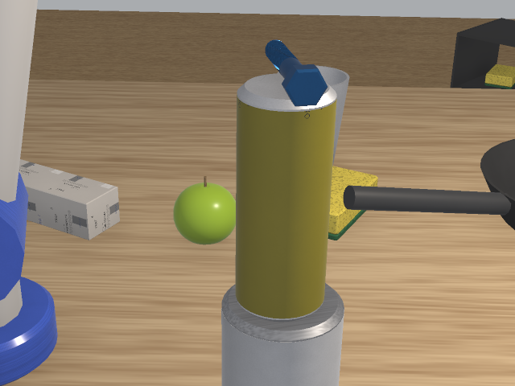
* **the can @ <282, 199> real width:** 5.2cm
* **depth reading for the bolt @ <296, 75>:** 38.8cm
